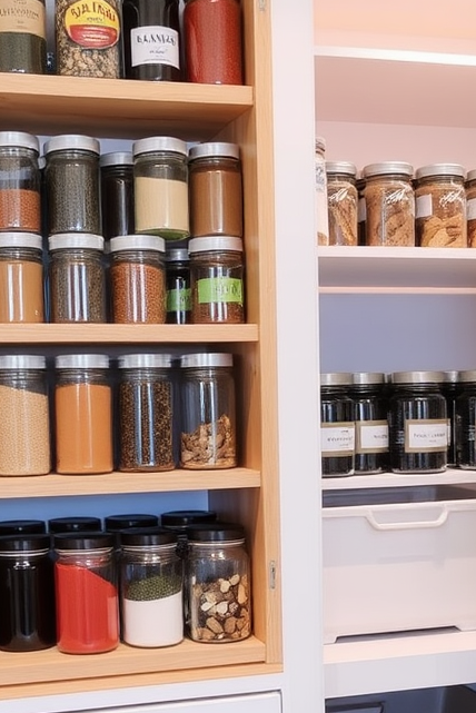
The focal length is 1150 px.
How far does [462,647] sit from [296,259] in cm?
64

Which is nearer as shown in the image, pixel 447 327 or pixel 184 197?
pixel 184 197

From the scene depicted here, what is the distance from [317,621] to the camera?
1.56 meters

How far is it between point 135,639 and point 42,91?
0.72 m

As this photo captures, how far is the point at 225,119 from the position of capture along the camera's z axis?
171 cm

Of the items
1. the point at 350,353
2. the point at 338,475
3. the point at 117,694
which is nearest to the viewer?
the point at 117,694

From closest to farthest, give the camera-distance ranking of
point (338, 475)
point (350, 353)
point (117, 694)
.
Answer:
point (117, 694)
point (338, 475)
point (350, 353)

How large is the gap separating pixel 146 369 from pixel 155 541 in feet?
0.76

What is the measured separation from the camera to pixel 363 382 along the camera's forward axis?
1803mm

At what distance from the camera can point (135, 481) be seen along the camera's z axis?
4.94 ft

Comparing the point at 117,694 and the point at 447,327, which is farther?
the point at 447,327

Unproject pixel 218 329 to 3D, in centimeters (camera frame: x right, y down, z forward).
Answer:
(-3, -3, 155)

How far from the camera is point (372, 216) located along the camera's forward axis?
6.06 ft

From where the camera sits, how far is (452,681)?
1.70 meters

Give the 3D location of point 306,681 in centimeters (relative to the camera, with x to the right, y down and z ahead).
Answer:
(9, 45, 155)

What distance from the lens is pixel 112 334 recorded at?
150 centimetres

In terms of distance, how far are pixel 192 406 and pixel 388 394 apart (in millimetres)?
387

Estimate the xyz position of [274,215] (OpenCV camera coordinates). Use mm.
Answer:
(49, -185, 1588)

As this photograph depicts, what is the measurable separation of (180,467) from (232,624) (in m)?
0.23

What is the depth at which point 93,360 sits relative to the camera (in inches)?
60.8

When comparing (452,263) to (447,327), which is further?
(447,327)

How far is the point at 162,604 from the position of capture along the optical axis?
1540 millimetres

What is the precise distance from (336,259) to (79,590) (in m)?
0.63
